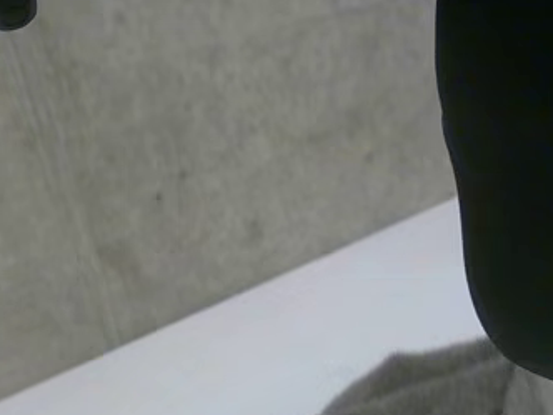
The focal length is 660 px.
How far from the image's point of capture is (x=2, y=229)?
2.160 feet

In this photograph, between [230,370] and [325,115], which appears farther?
[325,115]

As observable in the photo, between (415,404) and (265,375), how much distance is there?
0.28 m

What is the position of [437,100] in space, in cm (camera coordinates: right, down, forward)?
(22.9, -15.3, 97.5)

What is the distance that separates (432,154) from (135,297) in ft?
1.60

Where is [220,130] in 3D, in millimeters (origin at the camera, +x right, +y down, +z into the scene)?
(-68, -92, 787)

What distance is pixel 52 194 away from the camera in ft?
2.24

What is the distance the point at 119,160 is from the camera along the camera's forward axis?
72.1 cm

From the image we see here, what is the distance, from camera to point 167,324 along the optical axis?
30.48 inches

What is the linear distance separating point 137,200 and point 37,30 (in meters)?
0.21

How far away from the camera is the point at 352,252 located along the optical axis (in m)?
0.89

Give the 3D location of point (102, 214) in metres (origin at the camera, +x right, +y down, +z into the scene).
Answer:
(-0.195, 0.008, 0.717)

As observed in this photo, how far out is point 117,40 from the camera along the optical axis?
0.70 m

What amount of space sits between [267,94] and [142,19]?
7.15 inches

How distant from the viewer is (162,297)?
76.8cm

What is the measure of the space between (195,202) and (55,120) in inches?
7.51

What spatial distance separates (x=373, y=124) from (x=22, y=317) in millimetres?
523

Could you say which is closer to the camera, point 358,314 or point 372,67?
point 358,314

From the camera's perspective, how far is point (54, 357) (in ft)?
2.31

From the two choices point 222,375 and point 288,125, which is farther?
point 288,125

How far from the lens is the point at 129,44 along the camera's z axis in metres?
0.71
